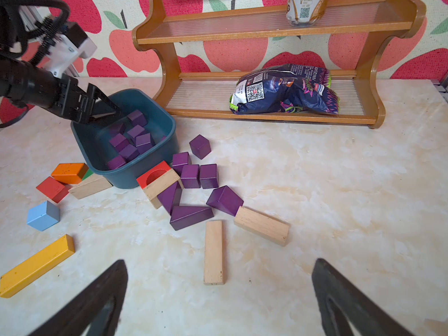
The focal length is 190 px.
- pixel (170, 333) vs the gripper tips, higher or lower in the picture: lower
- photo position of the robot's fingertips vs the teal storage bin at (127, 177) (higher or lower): lower
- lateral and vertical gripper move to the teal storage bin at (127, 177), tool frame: 16 cm to the left, 8 cm down
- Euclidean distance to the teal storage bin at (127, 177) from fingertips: 28 cm
